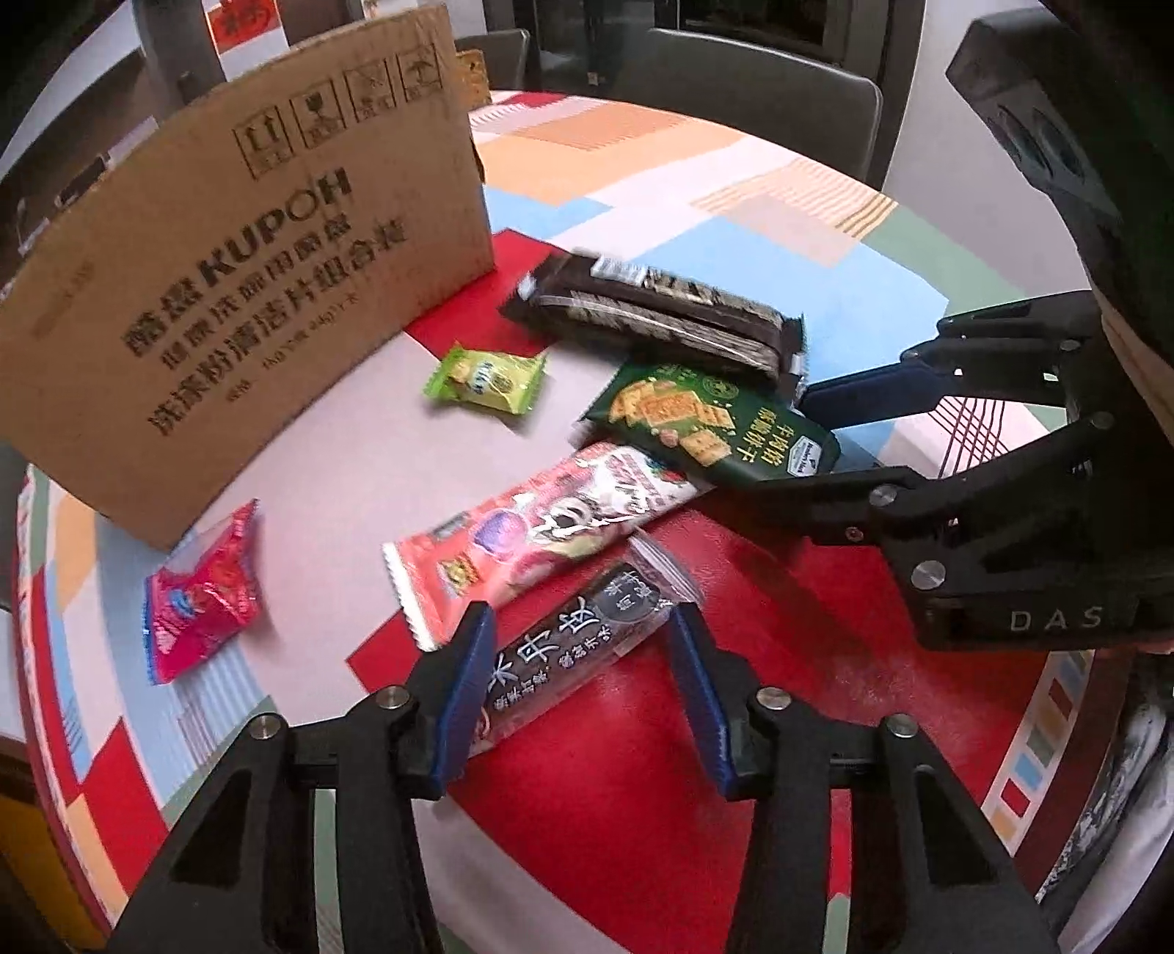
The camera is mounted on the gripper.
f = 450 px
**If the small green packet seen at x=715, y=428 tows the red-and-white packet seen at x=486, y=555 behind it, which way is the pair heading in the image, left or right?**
Right.

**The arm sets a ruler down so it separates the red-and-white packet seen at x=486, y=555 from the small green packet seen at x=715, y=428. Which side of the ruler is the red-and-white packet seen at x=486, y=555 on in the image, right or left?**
Left.

